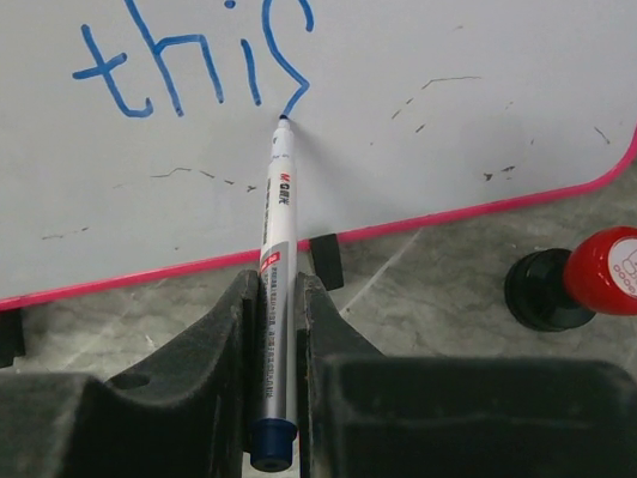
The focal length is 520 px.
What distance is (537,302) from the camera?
256 mm

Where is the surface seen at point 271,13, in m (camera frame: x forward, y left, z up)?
(0.172, 0.016, 0.076)

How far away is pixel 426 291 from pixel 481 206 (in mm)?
52

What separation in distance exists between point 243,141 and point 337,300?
0.334 feet

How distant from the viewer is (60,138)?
18.8 cm

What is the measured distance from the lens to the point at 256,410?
10.7 cm

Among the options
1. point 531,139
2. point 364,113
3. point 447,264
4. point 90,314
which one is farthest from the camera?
point 447,264

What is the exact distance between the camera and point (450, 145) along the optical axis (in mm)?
227

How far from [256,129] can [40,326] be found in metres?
0.152

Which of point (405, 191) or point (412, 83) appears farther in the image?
point (405, 191)

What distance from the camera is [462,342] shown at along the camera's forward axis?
0.267 m

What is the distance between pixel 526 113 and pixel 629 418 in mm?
214

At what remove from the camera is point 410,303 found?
0.270 metres

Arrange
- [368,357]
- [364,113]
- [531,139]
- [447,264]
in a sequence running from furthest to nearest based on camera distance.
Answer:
[447,264] → [531,139] → [364,113] → [368,357]

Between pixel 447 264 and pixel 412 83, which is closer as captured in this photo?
pixel 412 83

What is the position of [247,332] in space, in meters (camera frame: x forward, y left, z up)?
(0.115, 0.016, -0.020)

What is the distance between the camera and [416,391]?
0.034 m

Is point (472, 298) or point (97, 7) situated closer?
point (97, 7)

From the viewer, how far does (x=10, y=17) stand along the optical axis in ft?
0.515

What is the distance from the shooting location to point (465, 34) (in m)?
0.192

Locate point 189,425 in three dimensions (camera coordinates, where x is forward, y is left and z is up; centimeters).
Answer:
(6.1, 1.5, -2.2)

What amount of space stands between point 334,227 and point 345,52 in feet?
0.277

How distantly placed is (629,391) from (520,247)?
0.861 ft
